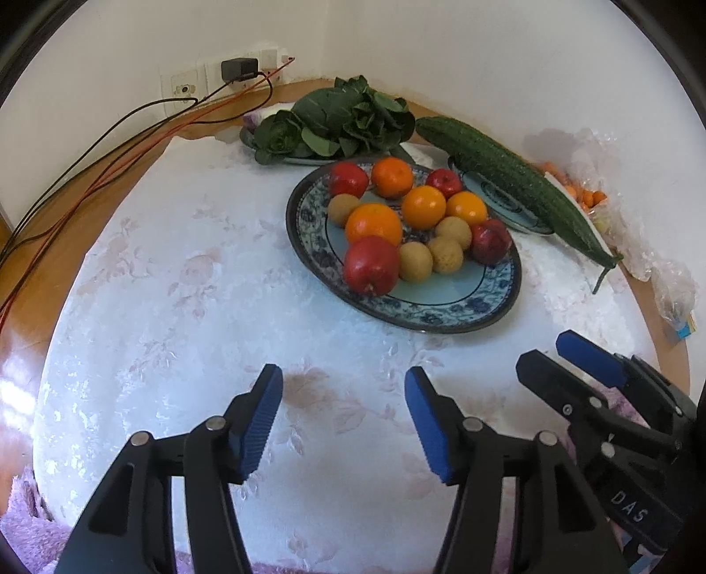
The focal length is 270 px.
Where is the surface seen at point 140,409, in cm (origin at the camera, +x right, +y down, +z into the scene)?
(-10.6, 5.7, 10.5)

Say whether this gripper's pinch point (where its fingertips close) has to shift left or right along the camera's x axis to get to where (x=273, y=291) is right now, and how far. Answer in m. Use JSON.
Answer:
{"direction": "left", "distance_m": 0.039}

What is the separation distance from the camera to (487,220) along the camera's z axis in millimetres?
169

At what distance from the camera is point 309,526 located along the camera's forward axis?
9.0cm

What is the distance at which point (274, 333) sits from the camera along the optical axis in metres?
0.140

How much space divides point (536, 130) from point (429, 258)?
1.569 feet

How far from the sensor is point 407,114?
21.1 cm

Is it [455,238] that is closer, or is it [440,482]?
[440,482]

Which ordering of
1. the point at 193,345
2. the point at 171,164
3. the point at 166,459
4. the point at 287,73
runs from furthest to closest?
1. the point at 287,73
2. the point at 171,164
3. the point at 193,345
4. the point at 166,459

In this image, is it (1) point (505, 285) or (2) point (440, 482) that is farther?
(1) point (505, 285)

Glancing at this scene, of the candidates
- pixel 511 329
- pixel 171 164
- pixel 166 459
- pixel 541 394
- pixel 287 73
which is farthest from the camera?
pixel 287 73

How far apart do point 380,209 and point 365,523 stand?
0.168 meters

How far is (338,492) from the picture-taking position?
101 mm

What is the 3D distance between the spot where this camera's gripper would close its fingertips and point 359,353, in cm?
1.6

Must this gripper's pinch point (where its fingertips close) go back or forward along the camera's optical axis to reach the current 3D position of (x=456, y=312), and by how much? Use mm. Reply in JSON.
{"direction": "forward", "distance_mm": 21}

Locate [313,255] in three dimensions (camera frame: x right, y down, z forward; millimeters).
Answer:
(-17, -27, 156)

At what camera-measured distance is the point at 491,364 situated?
5.70 inches

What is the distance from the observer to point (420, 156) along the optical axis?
0.951 feet

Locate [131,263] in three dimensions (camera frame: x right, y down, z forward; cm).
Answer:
(-15.4, -2.8, 15.3)

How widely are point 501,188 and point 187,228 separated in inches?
11.80

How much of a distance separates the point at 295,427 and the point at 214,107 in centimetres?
50.7

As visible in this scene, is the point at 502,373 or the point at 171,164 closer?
the point at 502,373

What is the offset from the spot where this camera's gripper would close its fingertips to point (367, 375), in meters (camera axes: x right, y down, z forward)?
(0.014, 0.003, 0.004)

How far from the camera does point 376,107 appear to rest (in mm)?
202

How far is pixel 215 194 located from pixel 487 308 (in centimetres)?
22.5

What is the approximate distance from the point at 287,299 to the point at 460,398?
4.42 inches

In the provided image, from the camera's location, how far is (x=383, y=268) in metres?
0.135
